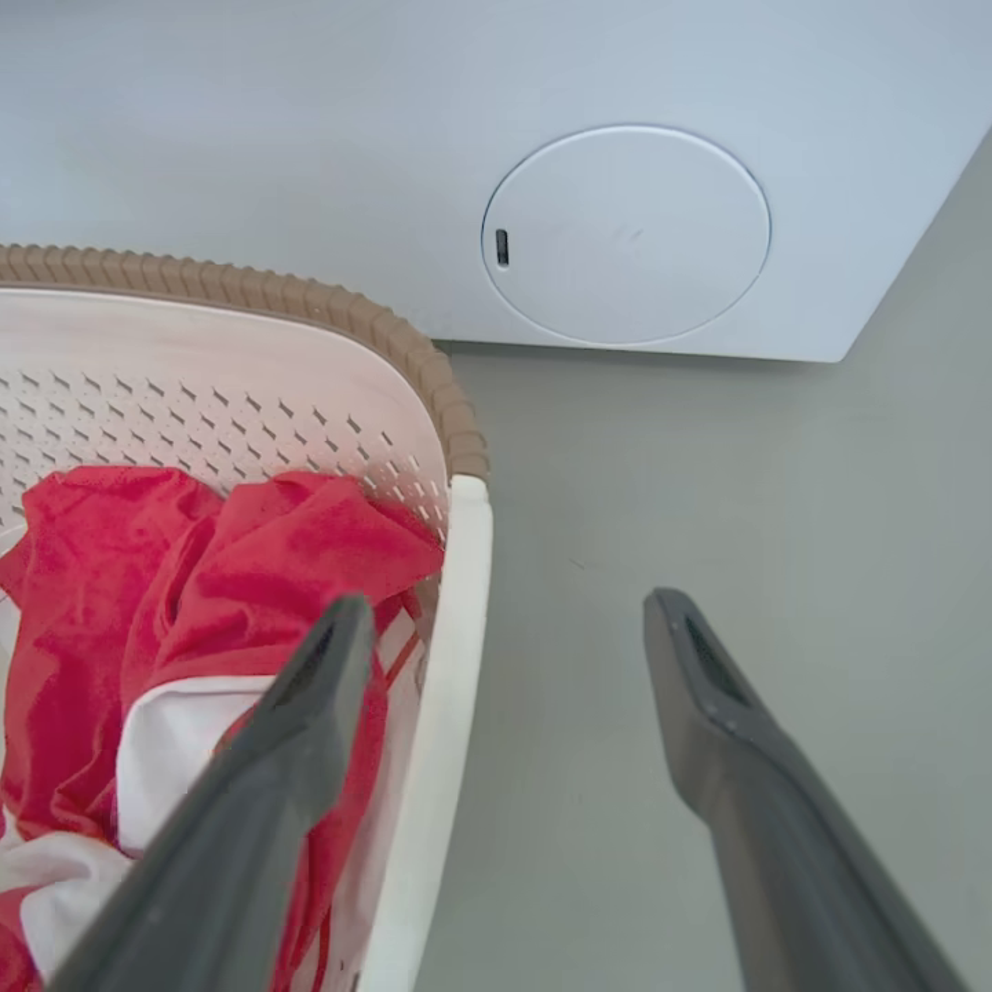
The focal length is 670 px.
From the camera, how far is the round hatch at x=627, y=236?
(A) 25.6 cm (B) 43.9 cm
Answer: (A) 25.6 cm
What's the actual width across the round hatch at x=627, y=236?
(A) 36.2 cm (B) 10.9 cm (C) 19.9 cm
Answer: (B) 10.9 cm
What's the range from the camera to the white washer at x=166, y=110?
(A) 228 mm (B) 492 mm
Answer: (A) 228 mm
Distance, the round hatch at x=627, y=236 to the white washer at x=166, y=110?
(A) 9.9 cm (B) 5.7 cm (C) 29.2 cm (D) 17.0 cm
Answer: (D) 17.0 cm
